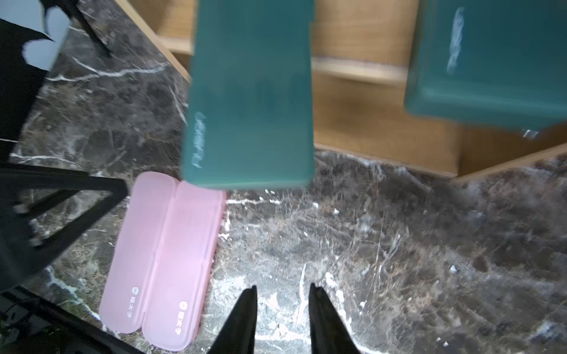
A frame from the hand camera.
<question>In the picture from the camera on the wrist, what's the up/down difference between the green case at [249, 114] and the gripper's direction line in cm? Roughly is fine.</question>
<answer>up 7</answer>
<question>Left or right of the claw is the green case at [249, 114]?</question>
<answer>left</answer>
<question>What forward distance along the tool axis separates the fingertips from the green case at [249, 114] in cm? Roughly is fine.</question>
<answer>4</answer>
